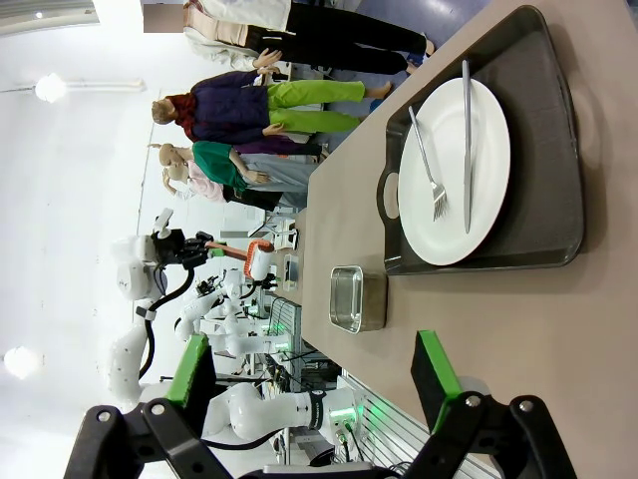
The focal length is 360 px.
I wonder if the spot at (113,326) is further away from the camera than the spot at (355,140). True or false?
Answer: true
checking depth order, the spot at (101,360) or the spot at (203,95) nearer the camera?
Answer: the spot at (203,95)
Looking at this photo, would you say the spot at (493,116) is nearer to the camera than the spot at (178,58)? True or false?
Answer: true
